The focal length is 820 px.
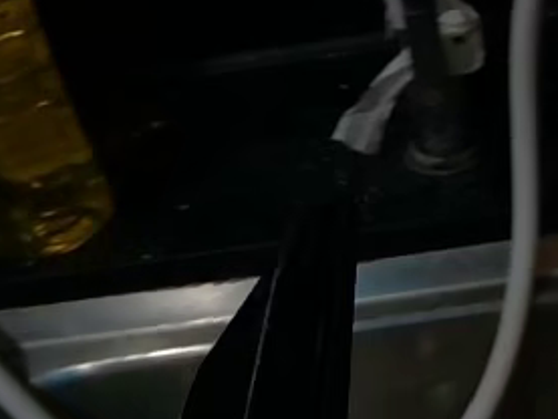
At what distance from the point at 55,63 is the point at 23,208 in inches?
3.13

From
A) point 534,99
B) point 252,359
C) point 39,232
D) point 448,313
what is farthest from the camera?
point 39,232

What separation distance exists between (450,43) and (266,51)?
0.453 ft

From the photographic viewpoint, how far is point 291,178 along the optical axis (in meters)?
0.40

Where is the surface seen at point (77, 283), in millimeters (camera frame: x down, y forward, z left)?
(32, 395, 91)

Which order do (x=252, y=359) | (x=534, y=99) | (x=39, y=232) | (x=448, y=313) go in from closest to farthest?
(x=252, y=359) → (x=534, y=99) → (x=448, y=313) → (x=39, y=232)

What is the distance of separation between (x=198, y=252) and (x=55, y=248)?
76 mm

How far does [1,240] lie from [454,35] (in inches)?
9.71

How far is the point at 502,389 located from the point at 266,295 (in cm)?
27.3

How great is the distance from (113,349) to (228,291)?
57 millimetres

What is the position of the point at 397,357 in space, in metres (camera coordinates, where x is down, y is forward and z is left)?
(0.064, 0.354, -0.052)

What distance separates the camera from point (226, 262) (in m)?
0.37

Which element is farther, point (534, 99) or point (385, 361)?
point (385, 361)

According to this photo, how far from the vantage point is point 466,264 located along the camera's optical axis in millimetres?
342

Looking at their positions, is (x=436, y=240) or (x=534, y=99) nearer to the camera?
(x=534, y=99)

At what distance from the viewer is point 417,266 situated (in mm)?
348

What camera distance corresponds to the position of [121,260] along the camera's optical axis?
0.39 meters

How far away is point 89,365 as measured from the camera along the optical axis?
0.38 meters

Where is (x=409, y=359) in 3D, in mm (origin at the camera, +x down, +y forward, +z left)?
(64, 354, -57)

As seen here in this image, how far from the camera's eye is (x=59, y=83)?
37.2 centimetres

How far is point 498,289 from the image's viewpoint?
338 millimetres

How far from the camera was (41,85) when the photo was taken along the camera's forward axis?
0.37 m
